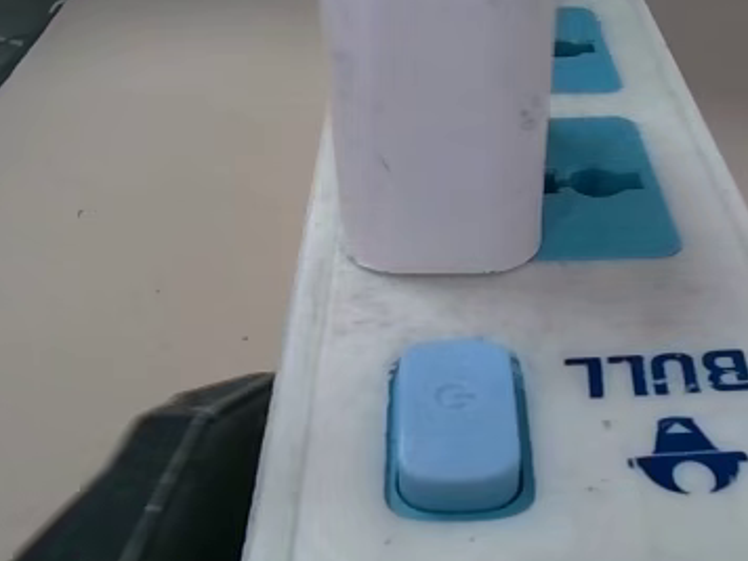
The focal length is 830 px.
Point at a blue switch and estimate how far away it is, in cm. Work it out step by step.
Location: (456, 448)
Opposite edges: (389, 428), (524, 428)
Size in the image = 524 - 389 = 135 px
Actual size: about 1.2 cm
Distance = focal length * actual size / size in the image = 830 * 1.2 / 135 = 7.4 cm
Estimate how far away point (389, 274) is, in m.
0.09
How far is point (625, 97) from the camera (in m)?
0.12
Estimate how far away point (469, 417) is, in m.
0.07
